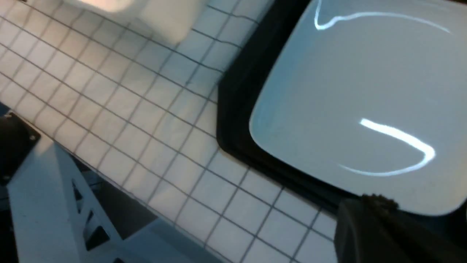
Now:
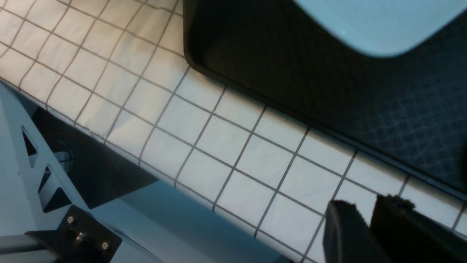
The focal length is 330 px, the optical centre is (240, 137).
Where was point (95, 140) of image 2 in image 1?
[137, 202]
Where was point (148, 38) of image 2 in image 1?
[186, 119]
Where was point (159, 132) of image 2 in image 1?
[193, 201]
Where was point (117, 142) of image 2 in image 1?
[156, 207]
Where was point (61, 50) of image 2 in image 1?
[111, 124]
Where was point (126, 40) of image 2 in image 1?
[167, 119]
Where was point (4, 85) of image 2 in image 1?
[61, 147]
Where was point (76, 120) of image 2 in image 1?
[122, 186]
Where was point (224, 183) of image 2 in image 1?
[247, 250]
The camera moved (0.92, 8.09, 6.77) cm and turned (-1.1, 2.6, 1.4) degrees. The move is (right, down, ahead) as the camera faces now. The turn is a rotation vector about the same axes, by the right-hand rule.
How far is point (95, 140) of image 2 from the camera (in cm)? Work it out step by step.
In image 1: (137, 202)
Lens distortion: small
Corrected for the turn = (137, 202) rotated by (1.1, -2.6, -1.4) degrees = (122, 199)
Disparity in y = 199 − 140 = 59 px
Pixels from centre = 199 − 137 = 62 px
Depth = (focal length × move down − pixels from centre × move ahead) ÷ disparity = (330 × 8.09 − 62 × 6.77) ÷ 59 = (2669.7 − 419.74) ÷ 59 = 2249.96 ÷ 59 = 38.1 cm
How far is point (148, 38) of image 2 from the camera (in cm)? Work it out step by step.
In image 1: (186, 119)
Lens distortion: small
Corrected for the turn = (186, 119) rotated by (1.1, -2.6, -1.4) degrees = (170, 114)
Disparity in y = 114 − 38 = 76 px
Pixels from centre = 114 − 137 = -23 px
Depth = (focal length × move down − pixels from centre × move ahead) ÷ disparity = (330 × 8.09 − (-23) × 6.77) ÷ 76 = (2669.7 − (-155.71)) ÷ 76 = 2825.41 ÷ 76 = 37.2 cm
